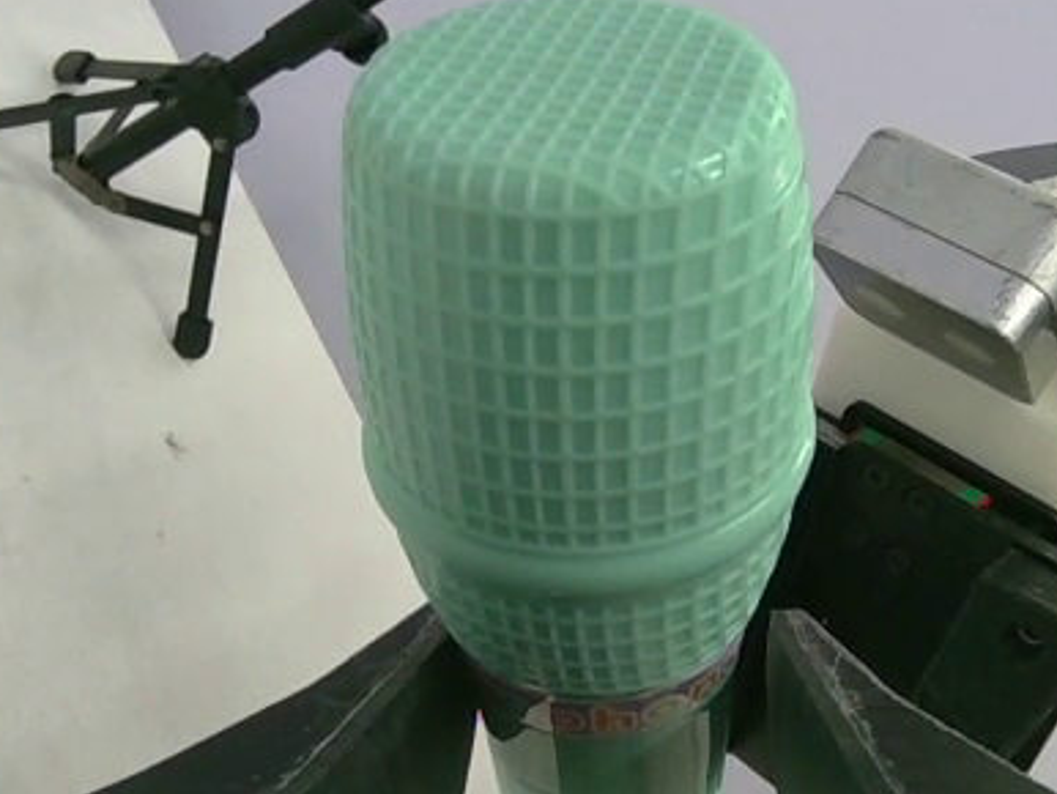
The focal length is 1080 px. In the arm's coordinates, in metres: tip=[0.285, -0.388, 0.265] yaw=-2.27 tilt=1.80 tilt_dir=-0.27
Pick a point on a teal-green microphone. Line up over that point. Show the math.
Teal-green microphone: at (579, 381)
Spot straight below the gripper: left of the image
Error right in the image ≈ -0.043 m (measured in the arm's xy plane; from this camera angle, the point appears right of the landing spot)
Error up in the image ≈ -0.051 m
Image right, in the arm's axes = (cos(yaw), sin(yaw)) = (cos(-2.27), sin(-2.27)) = (-0.644, -0.765)
Image up, in the arm's axes = (-sin(yaw), cos(yaw)) = (0.765, -0.644)
Move = error right × image right + error up × image up = -0.043 × (-0.644, -0.765) + (-0.051) × (0.765, -0.644) = (-0.011, 0.066) m
Target = tip + move = (0.285, -0.388) + (-0.011, 0.066) = (0.274, -0.322) m
Length of the move = √((-0.011)² + 0.066²) = 0.067 m
Lined up before moving (within 0.02 m)? 0.067 ≥ 0.02, so no
